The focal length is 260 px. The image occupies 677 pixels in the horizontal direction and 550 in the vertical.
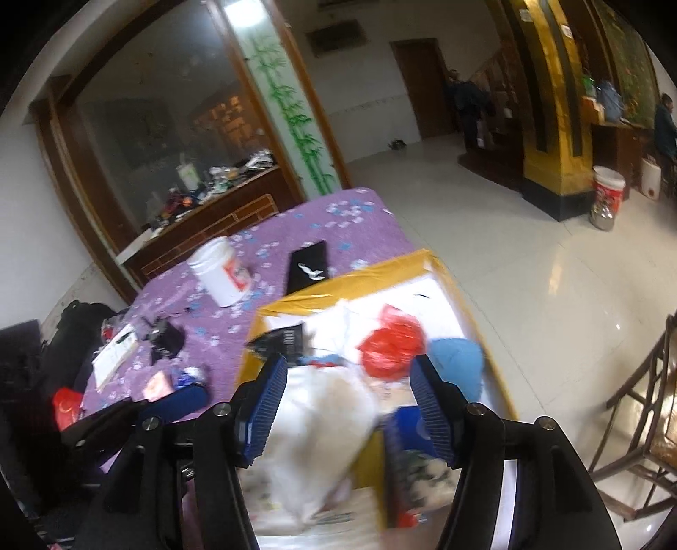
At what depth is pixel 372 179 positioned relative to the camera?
10.262 feet

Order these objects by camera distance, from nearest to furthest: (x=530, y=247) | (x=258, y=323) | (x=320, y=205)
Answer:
1. (x=258, y=323)
2. (x=320, y=205)
3. (x=530, y=247)

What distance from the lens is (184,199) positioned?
1175 mm

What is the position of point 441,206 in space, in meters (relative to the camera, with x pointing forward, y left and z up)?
(2.041, -0.829, 0.729)

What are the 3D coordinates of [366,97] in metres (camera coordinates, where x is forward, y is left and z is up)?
(3.491, -0.355, 3.276)

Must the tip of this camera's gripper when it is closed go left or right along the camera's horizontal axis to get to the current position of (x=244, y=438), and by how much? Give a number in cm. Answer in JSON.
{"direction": "left", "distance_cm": 3.1}

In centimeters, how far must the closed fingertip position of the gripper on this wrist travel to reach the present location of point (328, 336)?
16.1

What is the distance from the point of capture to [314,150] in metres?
1.236

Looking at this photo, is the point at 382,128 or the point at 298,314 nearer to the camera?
the point at 298,314

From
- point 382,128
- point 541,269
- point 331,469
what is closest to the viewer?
point 331,469

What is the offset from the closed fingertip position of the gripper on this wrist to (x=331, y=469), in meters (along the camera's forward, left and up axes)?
(0.016, 0.011, -0.084)

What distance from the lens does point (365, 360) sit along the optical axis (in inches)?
7.79

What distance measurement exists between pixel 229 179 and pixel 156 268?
720 mm

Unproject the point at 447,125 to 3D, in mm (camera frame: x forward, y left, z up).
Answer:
(3870, -1907, 3086)

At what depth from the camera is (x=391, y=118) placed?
3.771 metres

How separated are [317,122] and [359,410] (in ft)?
4.454

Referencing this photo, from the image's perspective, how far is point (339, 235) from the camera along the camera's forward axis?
0.496m

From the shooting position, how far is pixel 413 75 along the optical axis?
10.766ft

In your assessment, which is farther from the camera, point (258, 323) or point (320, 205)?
point (320, 205)

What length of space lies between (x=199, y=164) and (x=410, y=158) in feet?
10.212

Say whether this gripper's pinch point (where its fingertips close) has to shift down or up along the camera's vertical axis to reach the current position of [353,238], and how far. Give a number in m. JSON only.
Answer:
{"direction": "up", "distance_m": 0.132}

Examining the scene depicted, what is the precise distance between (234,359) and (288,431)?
21.1 centimetres

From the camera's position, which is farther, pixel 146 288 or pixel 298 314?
pixel 146 288

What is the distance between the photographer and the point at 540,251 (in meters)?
1.263

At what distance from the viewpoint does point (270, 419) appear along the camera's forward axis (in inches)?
3.43

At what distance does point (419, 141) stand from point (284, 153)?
3978 millimetres

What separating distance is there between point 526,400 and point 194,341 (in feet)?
3.544
